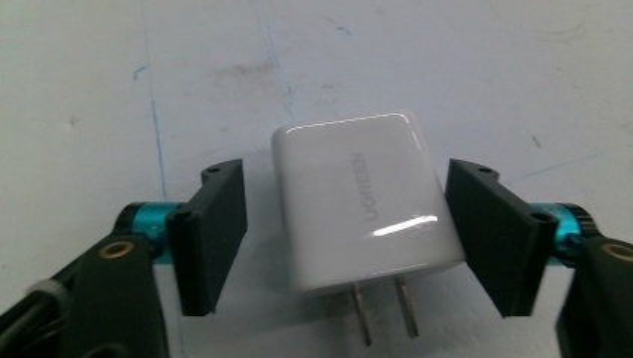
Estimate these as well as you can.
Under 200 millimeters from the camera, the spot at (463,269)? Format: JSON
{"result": true}
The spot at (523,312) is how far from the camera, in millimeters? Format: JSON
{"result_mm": 71}
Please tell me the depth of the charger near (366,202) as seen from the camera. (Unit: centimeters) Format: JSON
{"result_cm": 8.7}
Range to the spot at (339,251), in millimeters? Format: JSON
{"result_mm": 81}
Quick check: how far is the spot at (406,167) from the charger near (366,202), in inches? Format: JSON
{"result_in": 0.6}
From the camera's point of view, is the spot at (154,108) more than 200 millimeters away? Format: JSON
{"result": false}
